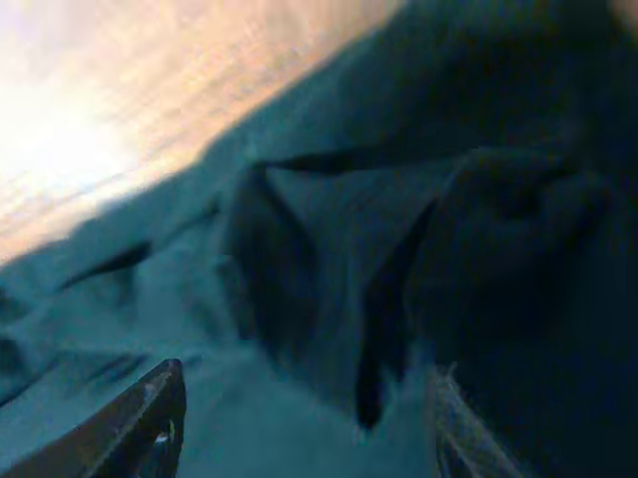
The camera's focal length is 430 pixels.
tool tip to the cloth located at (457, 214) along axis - 3 centimetres.
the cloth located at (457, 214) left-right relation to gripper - Right.
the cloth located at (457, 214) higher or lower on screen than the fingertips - Higher.
